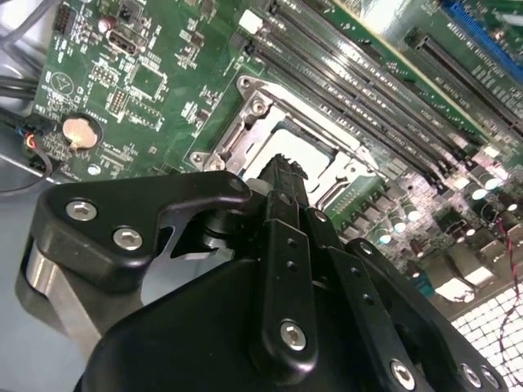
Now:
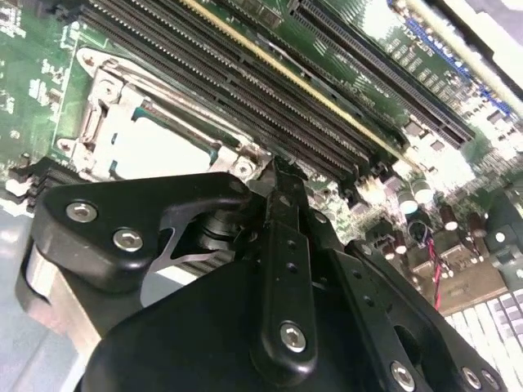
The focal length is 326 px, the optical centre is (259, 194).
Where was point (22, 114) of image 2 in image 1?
[167, 132]
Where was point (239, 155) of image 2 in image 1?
[351, 158]
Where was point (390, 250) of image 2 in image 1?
[460, 233]
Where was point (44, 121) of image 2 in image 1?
[185, 136]
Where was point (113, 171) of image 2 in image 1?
hidden
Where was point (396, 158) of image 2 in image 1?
[476, 152]
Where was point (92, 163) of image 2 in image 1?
hidden
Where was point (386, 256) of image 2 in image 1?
[457, 240]
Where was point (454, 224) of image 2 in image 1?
[514, 206]
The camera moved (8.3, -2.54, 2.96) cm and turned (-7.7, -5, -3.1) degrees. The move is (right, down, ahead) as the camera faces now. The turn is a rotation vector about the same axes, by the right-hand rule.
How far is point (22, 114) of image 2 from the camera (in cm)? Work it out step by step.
Match in image 1: (167, 132)
Lens distortion: small
With the camera's turn undone = (167, 132) rotated by (7.7, 5, 3.1) degrees = (199, 83)
Disparity in x = 199 - 22 = 177 px
Pixels from centre = 199 - 259 = -60 px
Depth = (focal length * move right - pixels from centre * move ahead) / disparity = (326 * 8.3 - (-60) * 2.96) / 177 = (2705.8 - (-177.6)) / 177 = 2883.4 / 177 = 16.3 cm
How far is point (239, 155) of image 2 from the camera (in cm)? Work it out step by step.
Match in image 1: (351, 158)
Lens distortion: small
With the camera's turn undone = (351, 158) rotated by (7.7, 5, 3.1) degrees = (388, 117)
Disparity in x = 388 - 239 = 149 px
Pixels from centre = 388 - 259 = 129 px
Depth = (focal length * move right - pixels from centre * move ahead) / disparity = (326 * 8.3 - 129 * 2.96) / 149 = (2705.8 - 381.84) / 149 = 2323.96 / 149 = 15.6 cm
